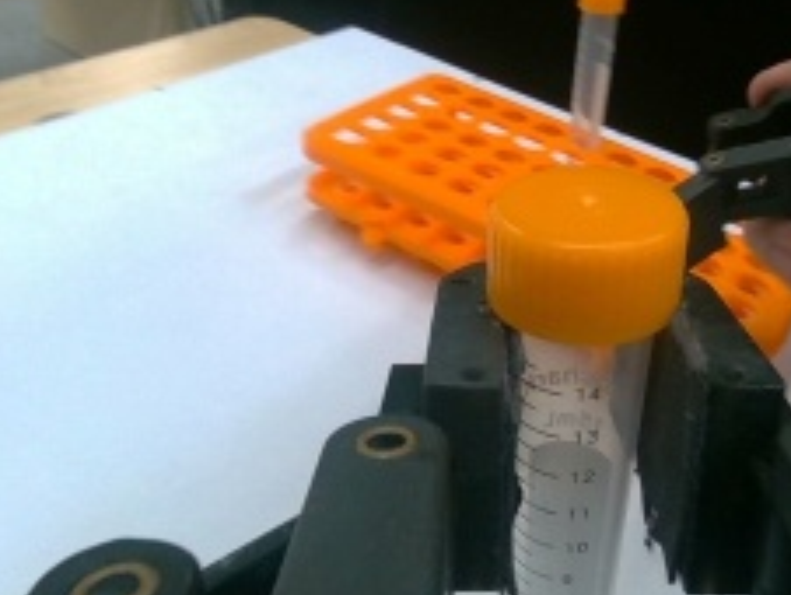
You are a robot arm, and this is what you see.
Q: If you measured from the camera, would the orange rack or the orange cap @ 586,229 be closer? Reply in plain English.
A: Between the orange cap @ 586,229 and the orange rack, the nearer to the camera turns out to be the orange cap.
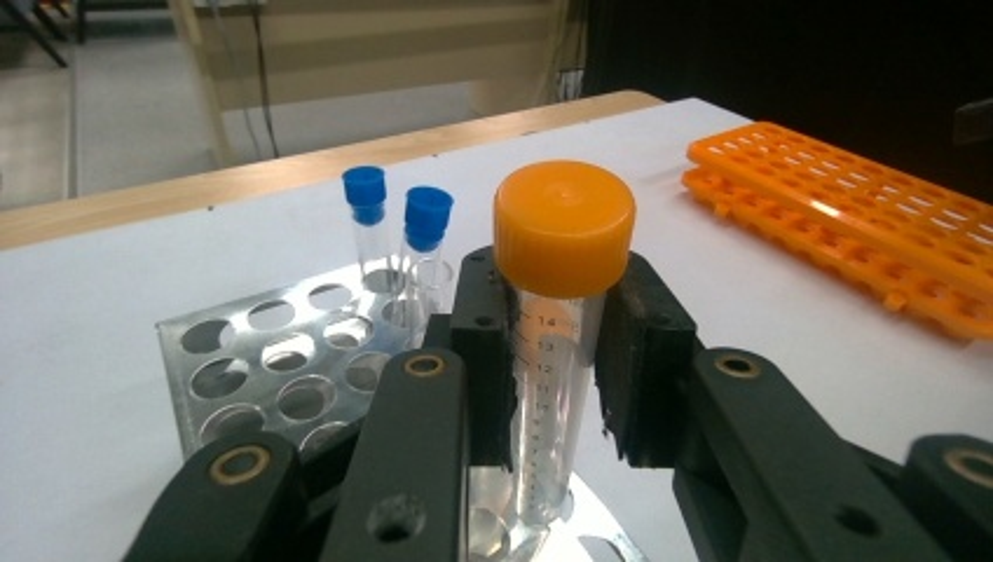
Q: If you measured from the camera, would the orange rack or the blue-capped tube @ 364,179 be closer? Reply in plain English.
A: Between the blue-capped tube @ 364,179 and the orange rack, the nearer to the camera turns out to be the blue-capped tube.
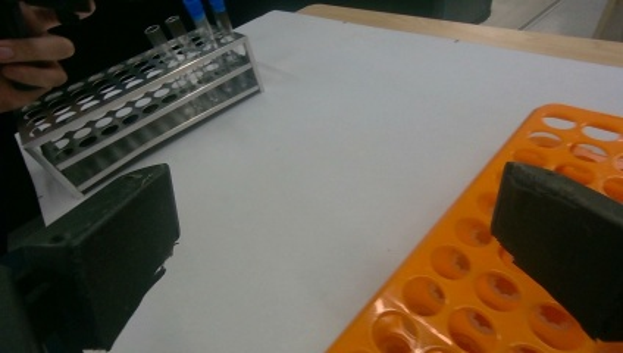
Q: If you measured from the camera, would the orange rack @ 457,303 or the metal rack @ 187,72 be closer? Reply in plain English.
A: Between the metal rack @ 187,72 and the orange rack @ 457,303, the nearer to the camera turns out to be the orange rack.
